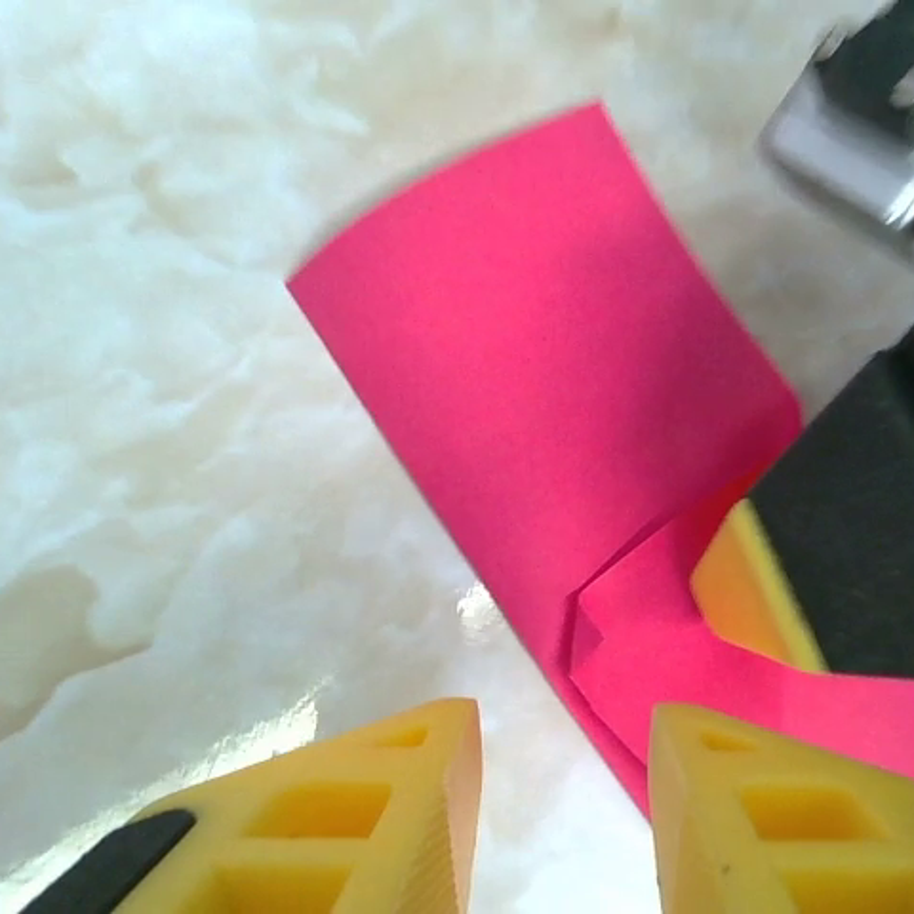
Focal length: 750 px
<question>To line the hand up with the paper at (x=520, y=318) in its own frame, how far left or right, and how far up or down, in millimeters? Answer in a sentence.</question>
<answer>Go 12 millimeters left and 21 millimeters up.</answer>
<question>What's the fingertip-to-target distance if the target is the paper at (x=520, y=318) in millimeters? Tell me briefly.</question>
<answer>120 millimeters from the fingertips.</answer>
